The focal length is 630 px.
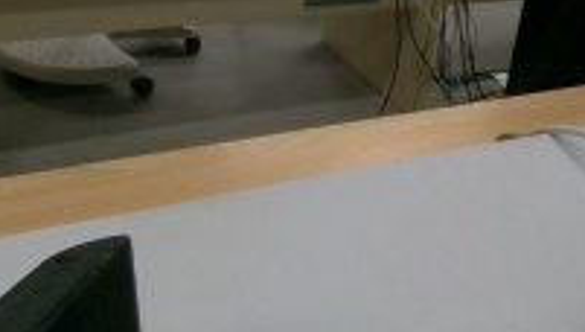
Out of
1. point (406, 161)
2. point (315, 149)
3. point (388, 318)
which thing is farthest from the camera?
point (315, 149)

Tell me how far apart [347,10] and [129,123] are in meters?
0.654

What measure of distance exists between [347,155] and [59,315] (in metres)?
0.457

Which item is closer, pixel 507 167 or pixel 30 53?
pixel 507 167

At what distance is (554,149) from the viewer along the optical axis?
0.515m

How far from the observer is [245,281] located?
0.362 meters

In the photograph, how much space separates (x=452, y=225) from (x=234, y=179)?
16.9 centimetres

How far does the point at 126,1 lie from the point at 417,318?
4.141 ft

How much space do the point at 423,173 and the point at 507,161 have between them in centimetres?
7.6

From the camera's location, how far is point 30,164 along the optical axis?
5.116ft

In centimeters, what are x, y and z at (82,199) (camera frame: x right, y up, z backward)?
(-14.6, -2.4, -45.3)

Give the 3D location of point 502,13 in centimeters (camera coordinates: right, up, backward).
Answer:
(63.8, 46.1, -192.9)

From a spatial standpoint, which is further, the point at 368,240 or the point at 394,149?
the point at 394,149

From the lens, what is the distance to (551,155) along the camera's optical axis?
506mm

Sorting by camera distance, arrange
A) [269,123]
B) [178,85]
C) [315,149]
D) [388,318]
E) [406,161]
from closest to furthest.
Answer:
[388,318], [406,161], [315,149], [269,123], [178,85]

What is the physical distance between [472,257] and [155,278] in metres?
0.195

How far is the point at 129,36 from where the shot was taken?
219.5 centimetres

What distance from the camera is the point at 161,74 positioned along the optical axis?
2.028 metres

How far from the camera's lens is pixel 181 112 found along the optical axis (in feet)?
6.006

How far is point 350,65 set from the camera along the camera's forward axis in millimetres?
2154

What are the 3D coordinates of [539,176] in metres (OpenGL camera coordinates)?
(0.192, -0.008, -0.479)

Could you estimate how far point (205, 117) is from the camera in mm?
1807

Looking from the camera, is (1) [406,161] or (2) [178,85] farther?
(2) [178,85]
